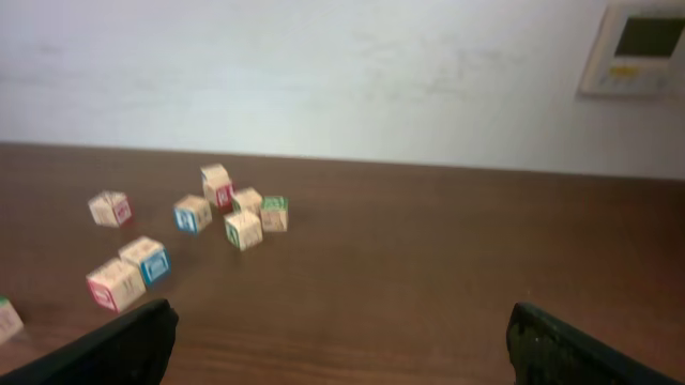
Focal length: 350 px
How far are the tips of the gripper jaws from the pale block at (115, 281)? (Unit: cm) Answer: 29.1cm
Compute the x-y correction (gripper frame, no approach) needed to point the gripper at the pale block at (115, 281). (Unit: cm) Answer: left: 19.9cm, then down: 12.8cm
